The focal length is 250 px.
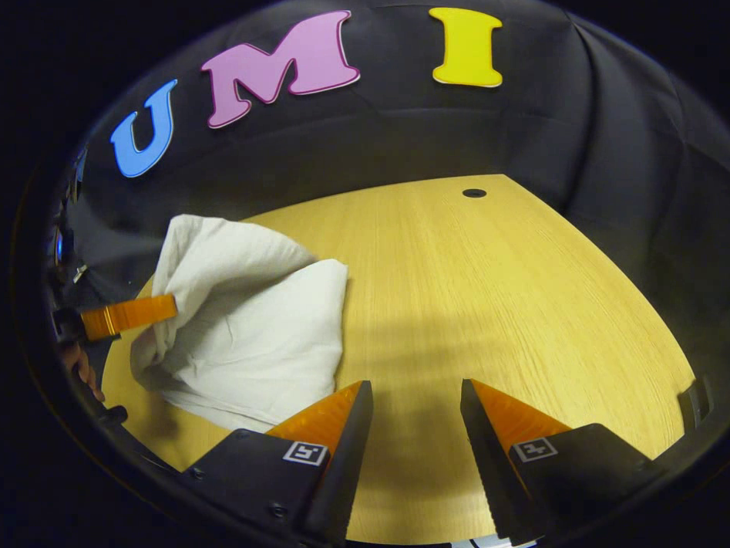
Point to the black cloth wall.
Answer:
(611, 150)

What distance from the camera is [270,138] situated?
0.493 meters

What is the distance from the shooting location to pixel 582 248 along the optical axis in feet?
0.948

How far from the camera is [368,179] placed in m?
0.622

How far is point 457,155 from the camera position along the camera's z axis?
0.555 meters

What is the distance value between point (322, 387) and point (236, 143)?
0.631m

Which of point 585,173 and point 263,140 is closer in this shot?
point 585,173

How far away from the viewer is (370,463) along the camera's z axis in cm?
15.9

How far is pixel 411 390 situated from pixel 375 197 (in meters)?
0.520

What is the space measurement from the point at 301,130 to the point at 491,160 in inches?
20.10

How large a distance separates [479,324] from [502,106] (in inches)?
23.75

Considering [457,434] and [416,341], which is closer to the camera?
[457,434]

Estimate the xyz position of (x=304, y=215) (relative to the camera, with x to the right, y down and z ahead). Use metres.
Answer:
(-0.160, -0.167, 0.606)

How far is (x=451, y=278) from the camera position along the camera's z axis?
0.322 metres

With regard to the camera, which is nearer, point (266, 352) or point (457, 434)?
point (457, 434)

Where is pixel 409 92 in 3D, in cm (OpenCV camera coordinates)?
(7.3, -47.1, 41.2)

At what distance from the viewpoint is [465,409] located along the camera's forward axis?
0.371 feet

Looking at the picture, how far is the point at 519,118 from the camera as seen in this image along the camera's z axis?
0.424 m
